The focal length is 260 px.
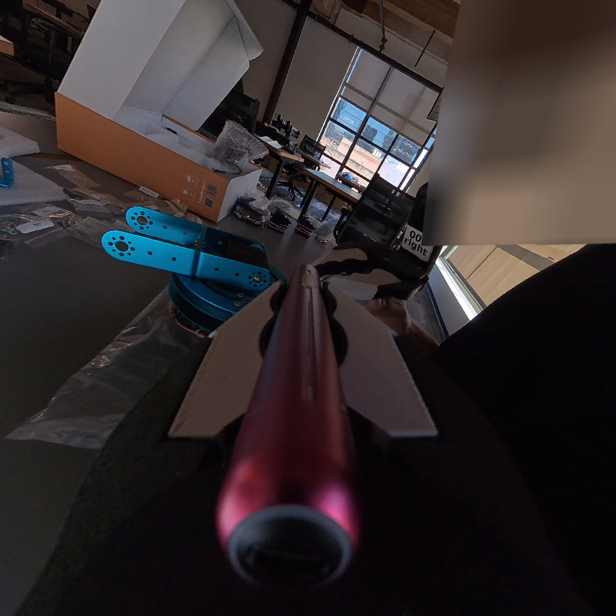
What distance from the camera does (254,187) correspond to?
2.413 feet

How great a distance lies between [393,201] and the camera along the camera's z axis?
2.14 meters

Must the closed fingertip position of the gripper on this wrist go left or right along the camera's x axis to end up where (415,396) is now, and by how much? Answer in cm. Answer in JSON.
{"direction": "right", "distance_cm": 3.0}

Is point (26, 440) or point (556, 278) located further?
point (556, 278)

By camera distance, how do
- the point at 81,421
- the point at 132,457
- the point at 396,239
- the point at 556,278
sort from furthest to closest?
the point at 396,239 > the point at 556,278 > the point at 81,421 > the point at 132,457

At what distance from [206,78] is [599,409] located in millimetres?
901

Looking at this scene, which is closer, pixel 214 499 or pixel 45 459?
pixel 214 499

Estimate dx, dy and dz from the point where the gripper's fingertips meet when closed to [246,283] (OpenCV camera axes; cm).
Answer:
(-5.6, -0.8, 8.2)

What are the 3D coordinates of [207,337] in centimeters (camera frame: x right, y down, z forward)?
(-3.6, 1.1, 9.4)

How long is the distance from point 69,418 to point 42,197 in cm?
31.6

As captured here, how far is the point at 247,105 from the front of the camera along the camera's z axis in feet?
6.36

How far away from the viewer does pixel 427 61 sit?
4.77 metres

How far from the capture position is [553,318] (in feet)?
0.70

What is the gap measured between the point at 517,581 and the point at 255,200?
730mm

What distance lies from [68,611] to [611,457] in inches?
9.73

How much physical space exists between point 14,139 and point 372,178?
6.953 feet

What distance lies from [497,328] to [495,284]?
297.1cm

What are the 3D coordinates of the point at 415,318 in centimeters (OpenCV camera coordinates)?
(119.5, 11.6, 287.7)

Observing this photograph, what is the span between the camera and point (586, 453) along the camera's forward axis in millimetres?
160

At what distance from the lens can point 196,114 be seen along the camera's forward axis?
68.4 cm

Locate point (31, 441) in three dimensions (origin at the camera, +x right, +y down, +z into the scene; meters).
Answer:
(-0.164, 0.079, 0.153)

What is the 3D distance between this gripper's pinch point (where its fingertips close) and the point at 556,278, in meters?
0.24

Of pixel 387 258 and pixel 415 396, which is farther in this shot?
pixel 387 258

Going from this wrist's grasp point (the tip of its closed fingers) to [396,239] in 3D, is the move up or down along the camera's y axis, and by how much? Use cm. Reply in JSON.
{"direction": "up", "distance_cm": 60.2}

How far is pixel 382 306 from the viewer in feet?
0.95

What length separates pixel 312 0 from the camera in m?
4.48

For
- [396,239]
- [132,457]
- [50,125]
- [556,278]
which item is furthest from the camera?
[396,239]
